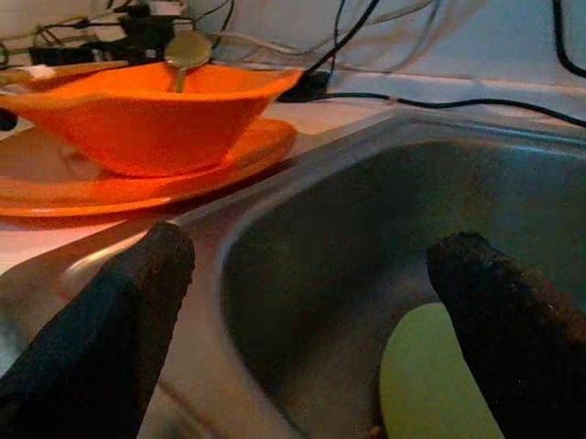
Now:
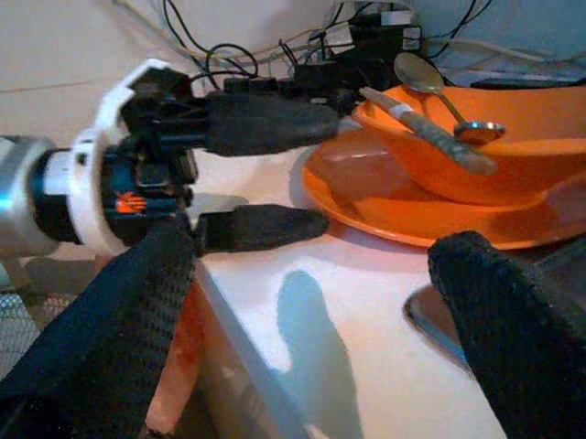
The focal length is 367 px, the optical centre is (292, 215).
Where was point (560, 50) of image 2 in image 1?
[303, 43]
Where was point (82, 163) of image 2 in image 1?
out of view
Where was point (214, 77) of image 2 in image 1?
out of view
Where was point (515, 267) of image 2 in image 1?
on the gripper
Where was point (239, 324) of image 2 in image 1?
out of view
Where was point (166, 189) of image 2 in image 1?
out of view
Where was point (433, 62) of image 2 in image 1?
[210, 55]
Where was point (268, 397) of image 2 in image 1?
out of view
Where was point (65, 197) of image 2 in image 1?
out of view
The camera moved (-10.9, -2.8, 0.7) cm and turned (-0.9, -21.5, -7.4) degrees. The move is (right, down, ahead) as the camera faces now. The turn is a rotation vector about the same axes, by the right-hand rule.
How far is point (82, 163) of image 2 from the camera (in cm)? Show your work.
In image 1: out of view, so can't triangulate
Depth: about 16.3 cm
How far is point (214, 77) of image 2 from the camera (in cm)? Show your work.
In image 1: out of view, so can't triangulate
Depth: about 68.2 cm
